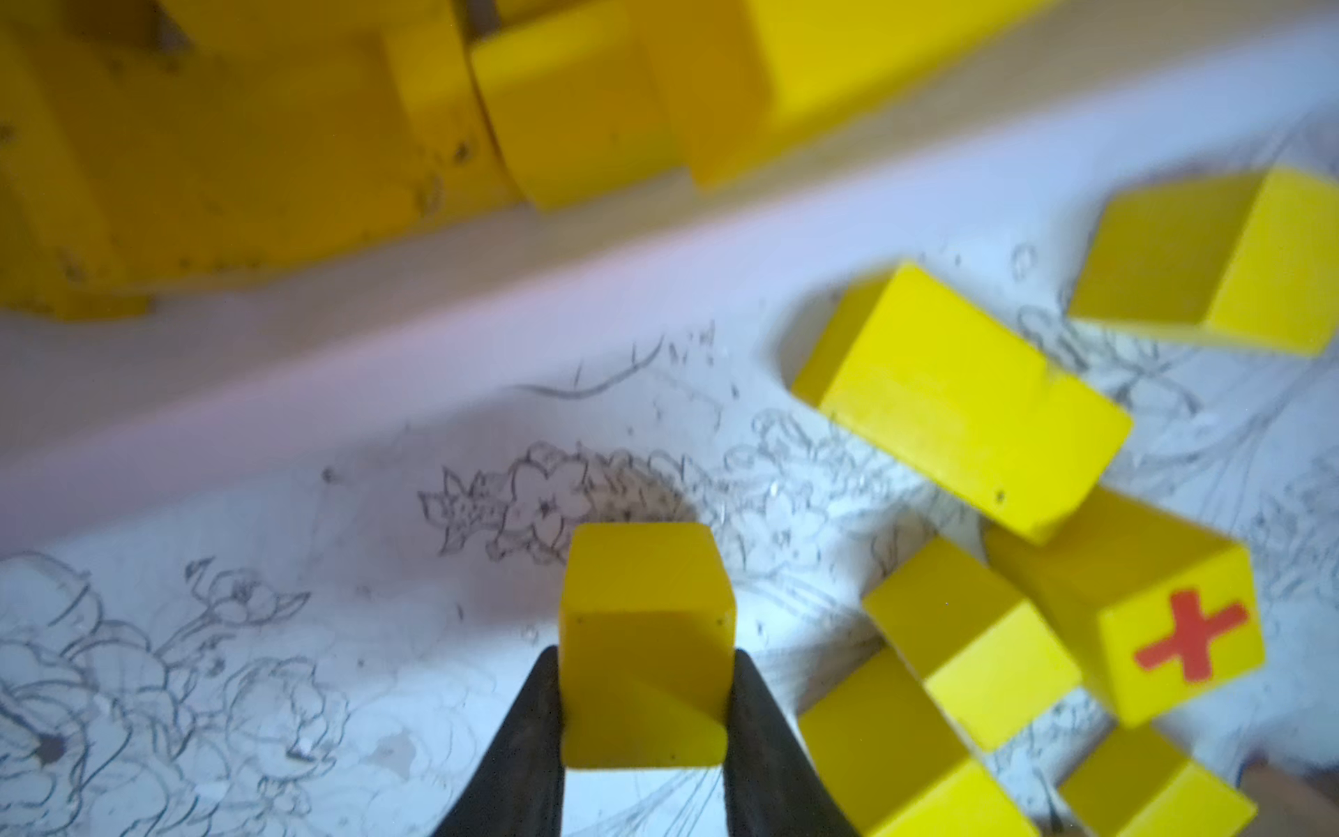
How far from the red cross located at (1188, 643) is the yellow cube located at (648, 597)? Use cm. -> 10.2 centimetres
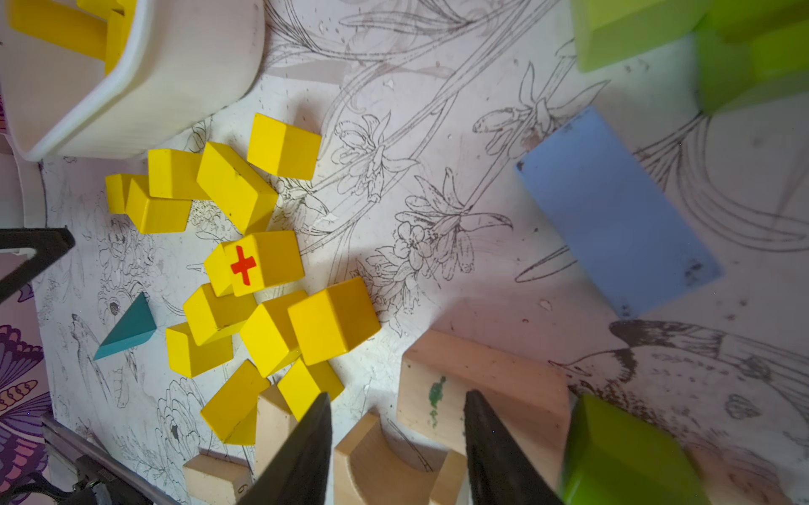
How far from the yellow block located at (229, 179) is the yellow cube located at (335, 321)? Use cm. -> 11.7 centimetres
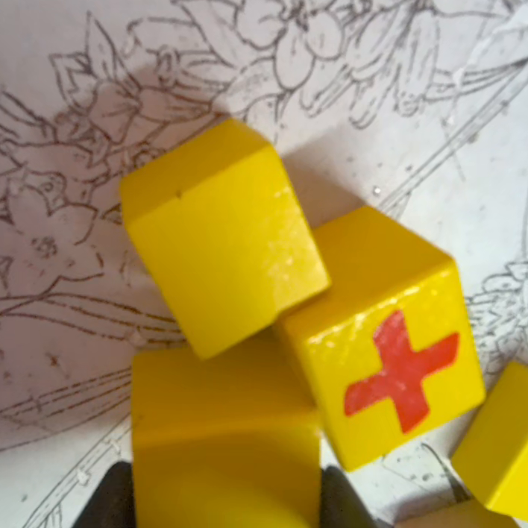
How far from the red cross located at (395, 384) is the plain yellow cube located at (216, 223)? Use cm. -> 4.0 centimetres
